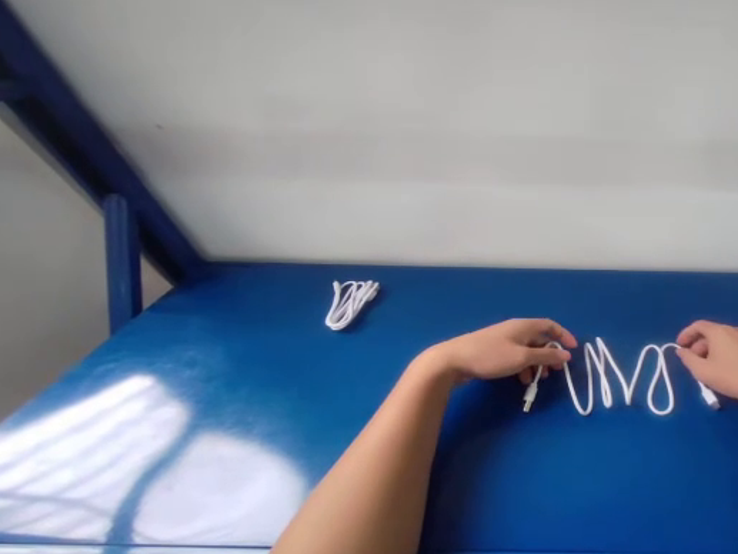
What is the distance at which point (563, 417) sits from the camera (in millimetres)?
385

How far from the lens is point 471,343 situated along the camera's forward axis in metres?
0.38

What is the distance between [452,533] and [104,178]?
1.963 feet

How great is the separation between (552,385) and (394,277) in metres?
0.30

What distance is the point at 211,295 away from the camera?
2.324 ft

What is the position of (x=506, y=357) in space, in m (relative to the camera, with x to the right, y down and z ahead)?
(0.108, 0.088, 0.367)

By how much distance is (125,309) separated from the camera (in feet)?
2.34

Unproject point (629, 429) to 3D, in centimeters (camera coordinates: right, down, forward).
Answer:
(21.7, 17.9, 35.8)

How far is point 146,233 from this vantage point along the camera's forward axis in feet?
2.31

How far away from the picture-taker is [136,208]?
682mm

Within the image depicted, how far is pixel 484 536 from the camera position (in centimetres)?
34.6

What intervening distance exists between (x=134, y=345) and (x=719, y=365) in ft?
2.02

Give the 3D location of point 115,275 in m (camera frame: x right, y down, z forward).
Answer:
(-0.278, -0.006, 0.714)

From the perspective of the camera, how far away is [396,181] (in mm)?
556

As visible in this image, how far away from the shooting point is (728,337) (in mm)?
335

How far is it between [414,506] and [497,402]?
0.413 ft
